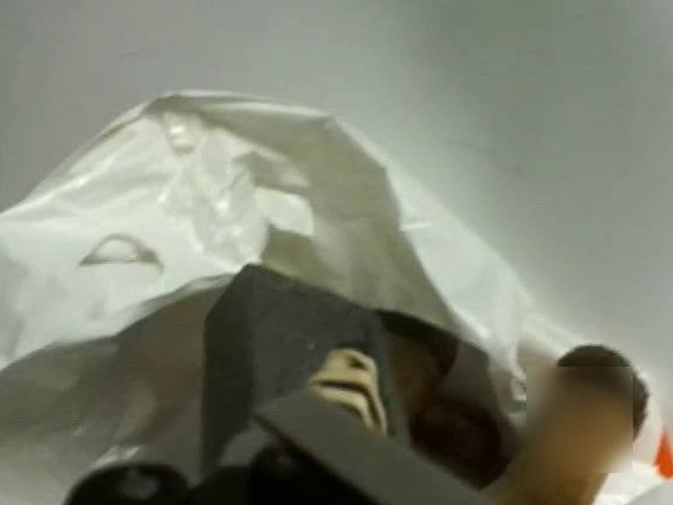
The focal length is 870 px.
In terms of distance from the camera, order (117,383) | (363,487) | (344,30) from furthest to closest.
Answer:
(344,30), (117,383), (363,487)

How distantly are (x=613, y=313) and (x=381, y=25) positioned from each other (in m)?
0.132

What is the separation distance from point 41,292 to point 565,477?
151 millimetres

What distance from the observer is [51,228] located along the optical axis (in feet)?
0.830

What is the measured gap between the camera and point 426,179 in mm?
310

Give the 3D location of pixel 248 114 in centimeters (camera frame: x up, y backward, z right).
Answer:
(4.6, -29.2, -2.8)

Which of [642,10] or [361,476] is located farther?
[642,10]

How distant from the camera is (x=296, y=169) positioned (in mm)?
295

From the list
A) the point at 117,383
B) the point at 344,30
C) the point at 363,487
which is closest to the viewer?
the point at 363,487

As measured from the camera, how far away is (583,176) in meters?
0.285

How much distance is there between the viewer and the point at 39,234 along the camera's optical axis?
0.823 ft

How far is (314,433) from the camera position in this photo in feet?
0.374

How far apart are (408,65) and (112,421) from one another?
0.154 meters

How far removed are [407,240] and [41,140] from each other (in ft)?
0.602

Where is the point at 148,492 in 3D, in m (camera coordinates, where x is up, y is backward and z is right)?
(-0.028, -0.104, -0.021)

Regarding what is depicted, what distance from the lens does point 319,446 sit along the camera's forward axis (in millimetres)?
114

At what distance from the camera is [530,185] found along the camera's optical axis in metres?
0.293

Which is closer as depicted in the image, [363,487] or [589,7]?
[363,487]

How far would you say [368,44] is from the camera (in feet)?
1.037

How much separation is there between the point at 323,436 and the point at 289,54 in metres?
0.239

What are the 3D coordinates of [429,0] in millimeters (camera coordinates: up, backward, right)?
(89, -304, 33)

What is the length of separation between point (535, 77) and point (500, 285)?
0.236ft

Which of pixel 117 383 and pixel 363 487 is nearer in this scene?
pixel 363 487
